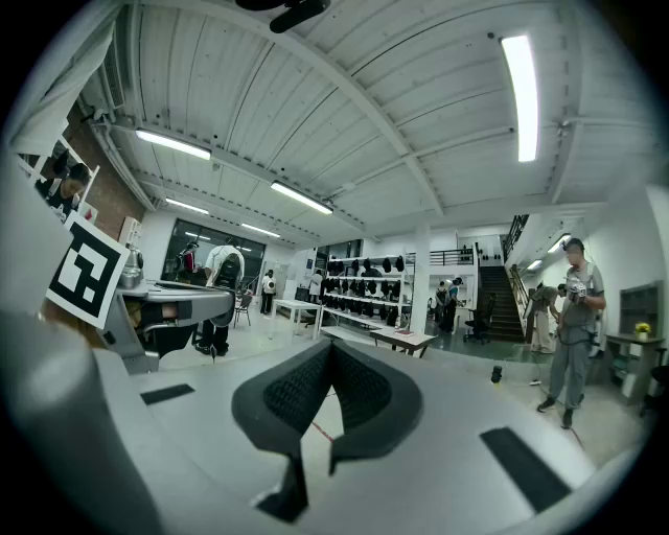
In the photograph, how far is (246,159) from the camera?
79.90 inches

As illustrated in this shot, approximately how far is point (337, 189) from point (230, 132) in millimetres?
1877

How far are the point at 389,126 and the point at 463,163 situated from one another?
1.178 metres

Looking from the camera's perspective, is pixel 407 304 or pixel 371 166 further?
pixel 407 304

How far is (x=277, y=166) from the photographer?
2.204 m

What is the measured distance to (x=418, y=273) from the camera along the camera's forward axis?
272.4 cm

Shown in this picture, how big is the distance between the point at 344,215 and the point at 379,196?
1.000 metres

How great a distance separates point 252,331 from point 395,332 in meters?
2.635

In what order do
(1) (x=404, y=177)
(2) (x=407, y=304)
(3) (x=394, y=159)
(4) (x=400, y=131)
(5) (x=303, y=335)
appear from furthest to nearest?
(5) (x=303, y=335)
(2) (x=407, y=304)
(1) (x=404, y=177)
(3) (x=394, y=159)
(4) (x=400, y=131)

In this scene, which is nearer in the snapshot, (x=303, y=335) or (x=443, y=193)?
(x=443, y=193)

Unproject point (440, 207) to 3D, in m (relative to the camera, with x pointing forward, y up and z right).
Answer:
(2.345, 0.978, 1.819)

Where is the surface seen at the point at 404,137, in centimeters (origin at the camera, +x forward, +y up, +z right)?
(143.2, 145.0, 78.6)

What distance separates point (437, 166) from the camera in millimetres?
1708

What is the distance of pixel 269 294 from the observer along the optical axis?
4747mm

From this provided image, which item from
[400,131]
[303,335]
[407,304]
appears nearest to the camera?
[400,131]

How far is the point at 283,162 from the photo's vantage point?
210.1 cm

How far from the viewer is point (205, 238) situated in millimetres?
4443

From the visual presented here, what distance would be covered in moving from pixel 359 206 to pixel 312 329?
3067 mm

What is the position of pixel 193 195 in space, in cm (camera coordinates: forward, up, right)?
(289.6, 166.0, -344.2)

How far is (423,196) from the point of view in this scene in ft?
7.910

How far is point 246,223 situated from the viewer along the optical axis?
4.514m

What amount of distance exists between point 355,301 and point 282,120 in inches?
118.83
